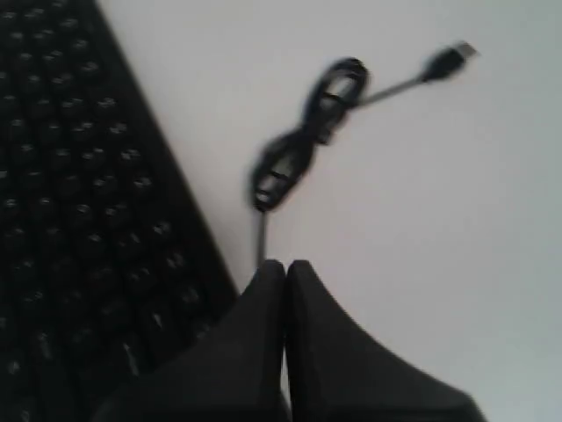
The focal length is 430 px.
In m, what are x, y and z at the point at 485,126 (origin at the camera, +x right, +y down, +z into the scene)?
(0.124, -0.041, 0.264)

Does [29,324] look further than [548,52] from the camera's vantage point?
No

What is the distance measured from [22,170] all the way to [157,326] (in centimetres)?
12.5

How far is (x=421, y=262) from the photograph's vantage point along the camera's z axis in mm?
237

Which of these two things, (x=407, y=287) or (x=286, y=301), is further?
(x=407, y=287)

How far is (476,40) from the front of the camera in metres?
0.286

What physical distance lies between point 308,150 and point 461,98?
0.101 m

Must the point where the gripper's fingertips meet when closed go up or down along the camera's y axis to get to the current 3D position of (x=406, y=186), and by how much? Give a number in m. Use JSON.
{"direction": "up", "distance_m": 0.038}

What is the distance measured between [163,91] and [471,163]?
20.1cm

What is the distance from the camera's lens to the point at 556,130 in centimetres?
25.8

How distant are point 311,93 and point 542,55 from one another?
0.148 meters

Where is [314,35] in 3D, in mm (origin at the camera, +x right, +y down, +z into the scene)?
(24, -109, 301)

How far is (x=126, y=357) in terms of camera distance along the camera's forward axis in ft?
0.713

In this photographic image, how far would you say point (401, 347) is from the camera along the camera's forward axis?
22.3 cm

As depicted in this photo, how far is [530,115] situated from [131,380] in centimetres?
26.8

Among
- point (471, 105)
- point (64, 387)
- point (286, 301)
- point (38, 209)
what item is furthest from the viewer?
point (471, 105)

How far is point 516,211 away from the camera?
243 millimetres

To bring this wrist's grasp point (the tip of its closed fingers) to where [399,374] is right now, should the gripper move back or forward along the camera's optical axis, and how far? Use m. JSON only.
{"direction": "back", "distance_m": 0.058}

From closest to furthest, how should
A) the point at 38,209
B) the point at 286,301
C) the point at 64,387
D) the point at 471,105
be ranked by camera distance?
the point at 286,301 → the point at 64,387 → the point at 38,209 → the point at 471,105

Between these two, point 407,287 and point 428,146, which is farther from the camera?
point 428,146

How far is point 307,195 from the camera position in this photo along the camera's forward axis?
25.9 centimetres

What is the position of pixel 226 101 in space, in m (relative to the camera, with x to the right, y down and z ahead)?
(-0.036, -0.062, 0.290)

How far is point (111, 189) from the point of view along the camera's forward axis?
24.7cm

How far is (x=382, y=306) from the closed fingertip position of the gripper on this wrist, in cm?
12.5

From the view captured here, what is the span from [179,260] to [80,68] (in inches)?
5.65

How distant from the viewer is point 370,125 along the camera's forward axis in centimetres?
27.2

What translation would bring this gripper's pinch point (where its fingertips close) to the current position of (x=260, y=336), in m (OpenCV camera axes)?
(-0.005, -0.008, -0.043)
